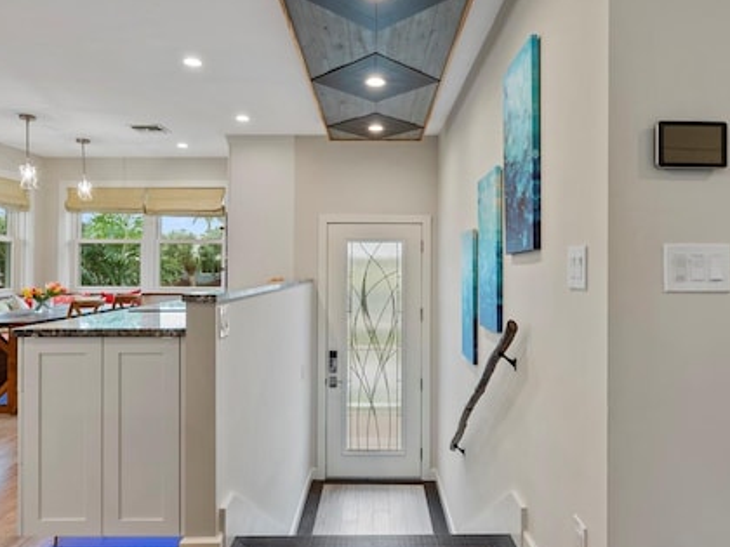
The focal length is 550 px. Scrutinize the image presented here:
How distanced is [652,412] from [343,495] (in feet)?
12.3

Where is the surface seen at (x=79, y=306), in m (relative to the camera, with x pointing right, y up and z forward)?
(-2.98, -0.34, 5.80)

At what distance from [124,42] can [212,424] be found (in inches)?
90.2

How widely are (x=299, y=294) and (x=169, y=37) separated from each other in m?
2.02

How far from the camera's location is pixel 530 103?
2.02 meters

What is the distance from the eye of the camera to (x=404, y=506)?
14.9ft

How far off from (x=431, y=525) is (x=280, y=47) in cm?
352

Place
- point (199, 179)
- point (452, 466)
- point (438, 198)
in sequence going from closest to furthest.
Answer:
point (452, 466) → point (438, 198) → point (199, 179)

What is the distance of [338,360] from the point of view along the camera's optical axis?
502 cm

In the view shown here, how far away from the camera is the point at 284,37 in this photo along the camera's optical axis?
3052 millimetres

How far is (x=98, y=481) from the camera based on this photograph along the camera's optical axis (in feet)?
7.93

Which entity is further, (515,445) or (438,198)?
(438,198)

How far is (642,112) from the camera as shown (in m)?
1.41

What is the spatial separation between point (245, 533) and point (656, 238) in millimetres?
2174

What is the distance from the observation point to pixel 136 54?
335 centimetres

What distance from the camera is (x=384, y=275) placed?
505cm

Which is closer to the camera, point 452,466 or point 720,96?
point 720,96

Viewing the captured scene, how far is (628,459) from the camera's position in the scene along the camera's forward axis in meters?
1.44

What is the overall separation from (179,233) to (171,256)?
307 mm

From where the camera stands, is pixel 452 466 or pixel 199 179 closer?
pixel 452 466

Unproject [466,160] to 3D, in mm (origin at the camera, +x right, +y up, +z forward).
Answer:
(671, 748, 3609)

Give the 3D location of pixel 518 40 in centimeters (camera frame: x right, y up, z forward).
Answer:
(66, 100, 231)

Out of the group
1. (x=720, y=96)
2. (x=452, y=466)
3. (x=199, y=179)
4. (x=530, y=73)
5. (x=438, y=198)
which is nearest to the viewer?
(x=720, y=96)
